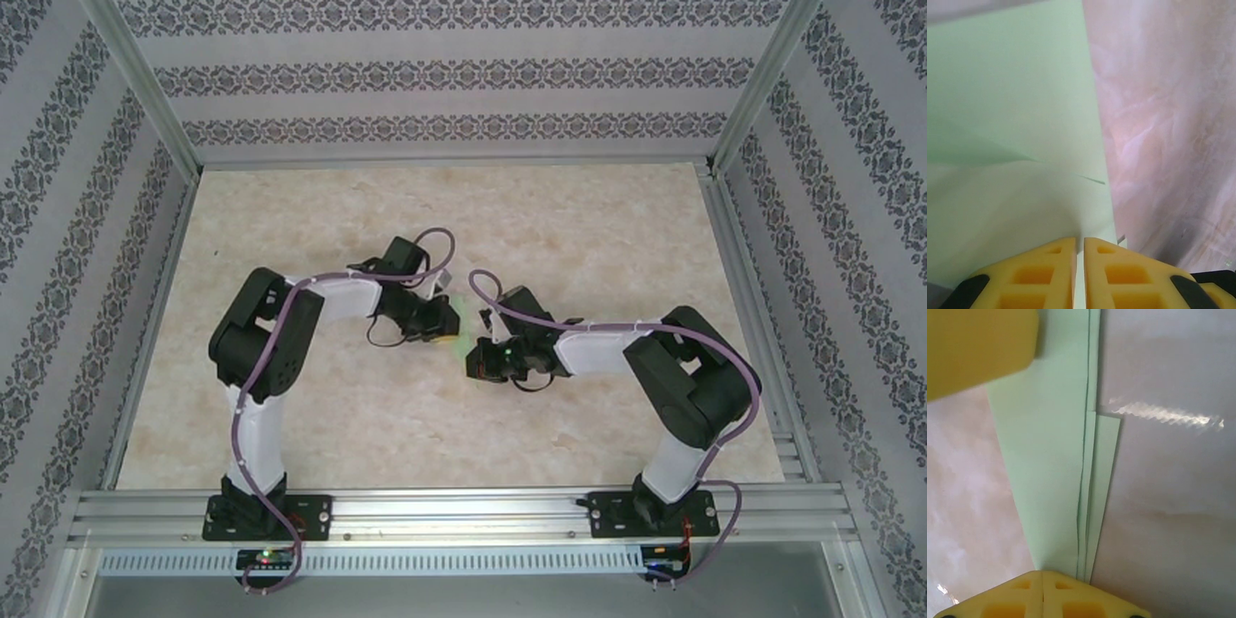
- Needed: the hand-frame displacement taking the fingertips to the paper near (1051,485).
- Right 0.2 cm / up 3.6 cm / forward 0.5 cm.
